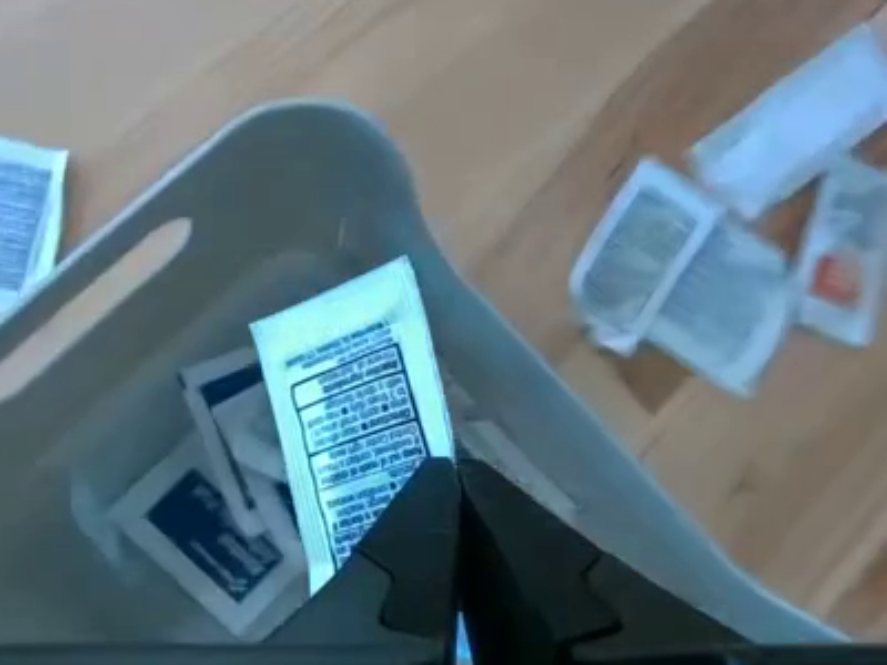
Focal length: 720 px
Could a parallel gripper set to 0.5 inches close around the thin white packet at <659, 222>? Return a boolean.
false
